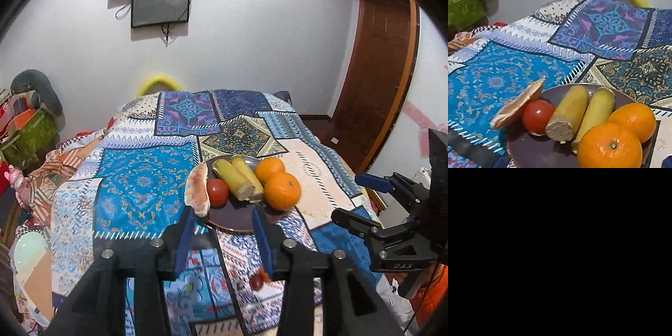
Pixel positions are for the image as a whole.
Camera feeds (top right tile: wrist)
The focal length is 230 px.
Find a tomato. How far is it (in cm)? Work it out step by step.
Position in the image: (539, 116)
Edges: (530, 134), (542, 99)
Size in the image = √((542 - 530)² + (134 - 99)²) = 37 px
True size ≈ 4.9 cm
Distance = focal length · true size / size in the image = 230 · 4.9 / 37 = 30.5 cm
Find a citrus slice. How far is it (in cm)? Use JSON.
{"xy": [517, 103], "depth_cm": 30.1}
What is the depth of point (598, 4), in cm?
62.1
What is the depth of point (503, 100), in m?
0.36
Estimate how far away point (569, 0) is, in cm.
62.6
